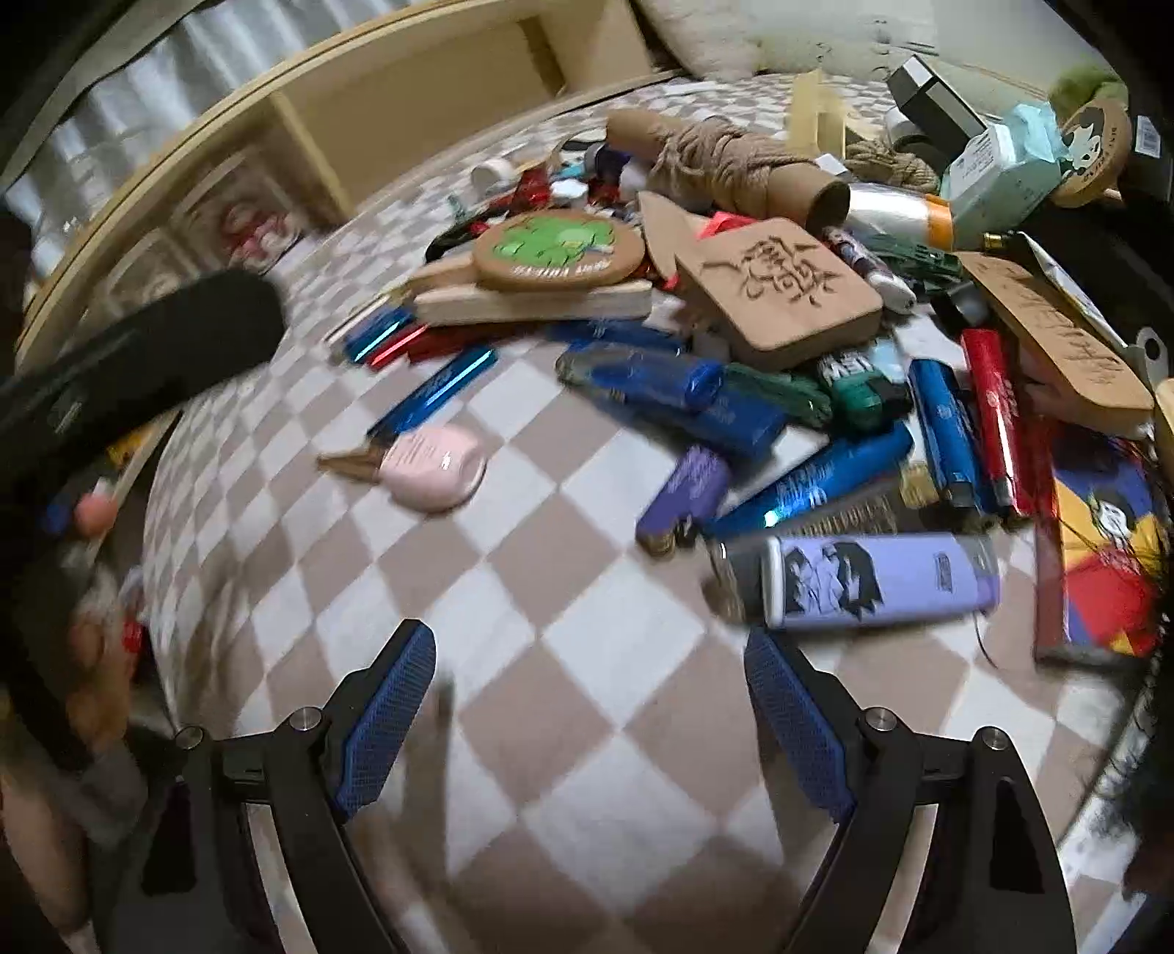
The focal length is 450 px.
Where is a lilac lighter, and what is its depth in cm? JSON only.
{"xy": [690, 498], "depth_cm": 14.0}
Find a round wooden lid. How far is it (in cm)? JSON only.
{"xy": [536, 249], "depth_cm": 21.6}
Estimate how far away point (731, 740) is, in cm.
10.2
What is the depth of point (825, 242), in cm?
17.8
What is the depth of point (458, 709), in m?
0.127
